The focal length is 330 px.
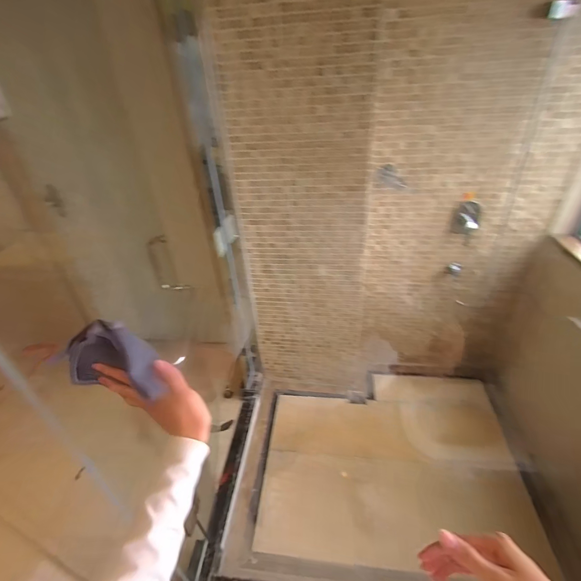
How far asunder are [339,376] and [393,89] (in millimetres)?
1268

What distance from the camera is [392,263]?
5.285 feet

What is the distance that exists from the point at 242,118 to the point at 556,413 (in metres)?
1.579

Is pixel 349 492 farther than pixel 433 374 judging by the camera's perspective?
No

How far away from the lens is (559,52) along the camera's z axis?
1058mm

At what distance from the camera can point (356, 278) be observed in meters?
1.440

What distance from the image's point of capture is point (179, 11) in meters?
0.974

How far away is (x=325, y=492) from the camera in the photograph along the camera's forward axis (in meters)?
1.375

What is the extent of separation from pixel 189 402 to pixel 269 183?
1.026 metres

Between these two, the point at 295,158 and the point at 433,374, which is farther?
the point at 433,374

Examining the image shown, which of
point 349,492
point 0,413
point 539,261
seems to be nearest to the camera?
point 349,492

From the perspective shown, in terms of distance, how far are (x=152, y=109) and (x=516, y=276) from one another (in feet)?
5.812

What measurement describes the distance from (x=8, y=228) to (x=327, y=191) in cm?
158.4

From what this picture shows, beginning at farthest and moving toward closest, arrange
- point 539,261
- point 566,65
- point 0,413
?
point 0,413 → point 539,261 → point 566,65

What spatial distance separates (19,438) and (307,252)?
170.7 cm

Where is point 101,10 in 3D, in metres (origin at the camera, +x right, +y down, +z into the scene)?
(-0.551, -0.816, 0.968)

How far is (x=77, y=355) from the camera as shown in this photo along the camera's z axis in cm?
41.5

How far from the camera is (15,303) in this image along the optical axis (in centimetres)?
179.0

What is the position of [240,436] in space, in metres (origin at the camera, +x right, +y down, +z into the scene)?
(-0.235, 0.689, 1.562)

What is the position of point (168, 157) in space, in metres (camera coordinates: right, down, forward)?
(-0.449, -0.491, 1.225)

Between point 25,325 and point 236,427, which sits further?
point 25,325

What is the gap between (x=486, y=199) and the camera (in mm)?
1353

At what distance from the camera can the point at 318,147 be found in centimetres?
117.8
